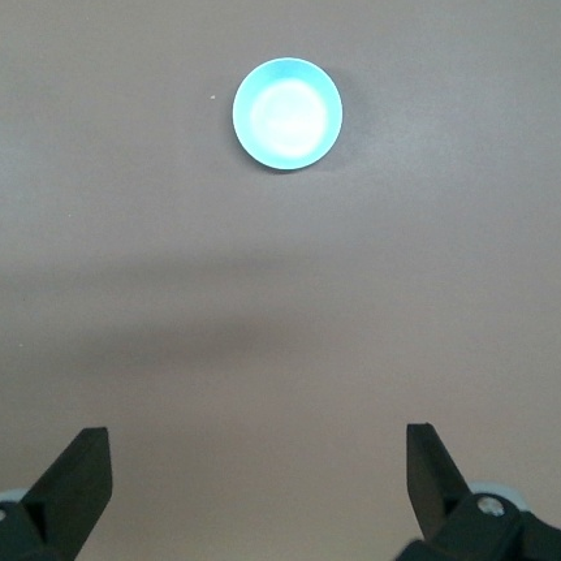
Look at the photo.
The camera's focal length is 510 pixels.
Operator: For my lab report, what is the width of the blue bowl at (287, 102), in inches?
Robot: 4.8 in
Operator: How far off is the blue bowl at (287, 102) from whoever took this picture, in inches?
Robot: 23.2 in
